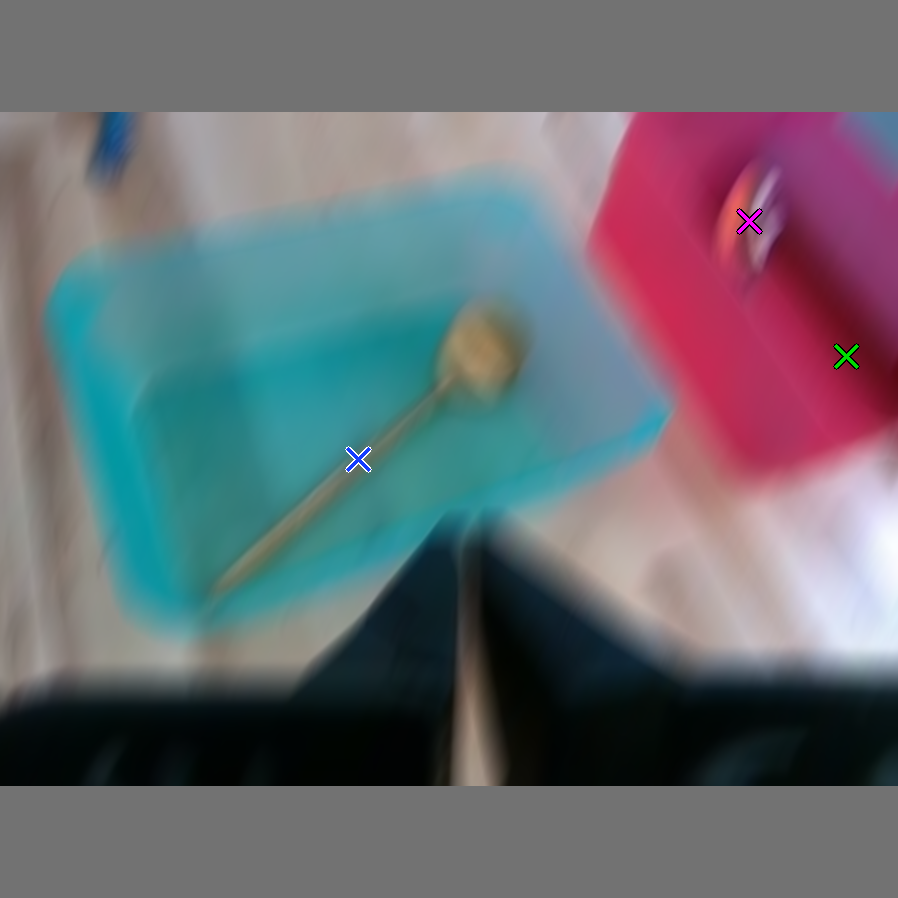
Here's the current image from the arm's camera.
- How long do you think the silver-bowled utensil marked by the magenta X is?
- 5.3 centimetres
